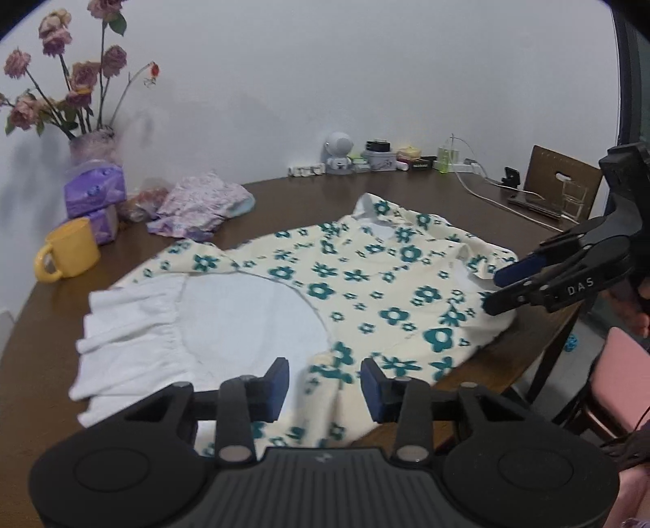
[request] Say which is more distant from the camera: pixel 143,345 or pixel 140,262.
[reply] Pixel 140,262 is further.
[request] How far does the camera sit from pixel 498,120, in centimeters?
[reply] Roughly 116.8 centimetres from the viewpoint.
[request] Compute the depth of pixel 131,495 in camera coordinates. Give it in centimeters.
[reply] Somewhere near 4.0 centimetres.
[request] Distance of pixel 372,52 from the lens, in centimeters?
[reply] Pixel 372,52 sits about 75.8 centimetres away.
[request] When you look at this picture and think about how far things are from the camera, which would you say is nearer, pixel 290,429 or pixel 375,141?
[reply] Pixel 290,429, I think.
